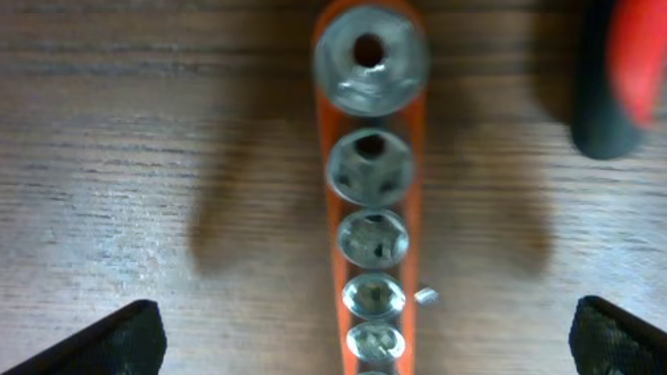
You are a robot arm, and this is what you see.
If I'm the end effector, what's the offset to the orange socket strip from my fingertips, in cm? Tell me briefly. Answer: 0.6 centimetres right, 4.9 centimetres up and 0.8 centimetres back.
